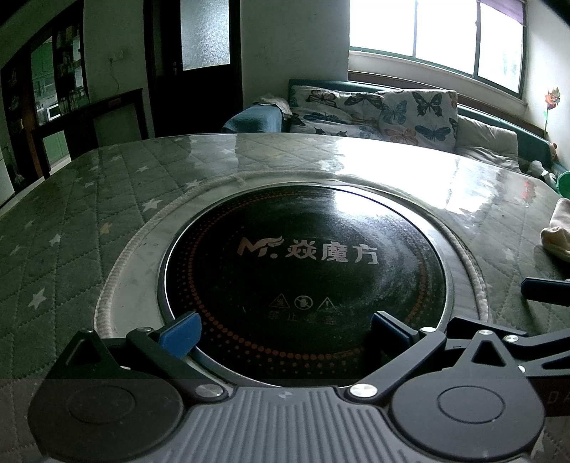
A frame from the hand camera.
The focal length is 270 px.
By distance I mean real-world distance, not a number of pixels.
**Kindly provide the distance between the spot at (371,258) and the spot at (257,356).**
11.8 centimetres

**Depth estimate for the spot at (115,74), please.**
165.0 centimetres

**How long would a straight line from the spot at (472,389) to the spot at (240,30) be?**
218.2 centimetres

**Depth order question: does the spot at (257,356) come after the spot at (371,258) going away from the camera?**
no

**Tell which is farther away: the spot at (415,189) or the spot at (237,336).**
the spot at (415,189)

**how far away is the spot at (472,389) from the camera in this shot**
4.6 centimetres

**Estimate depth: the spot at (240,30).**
142.1 centimetres

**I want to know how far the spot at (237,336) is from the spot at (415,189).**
27.1 centimetres

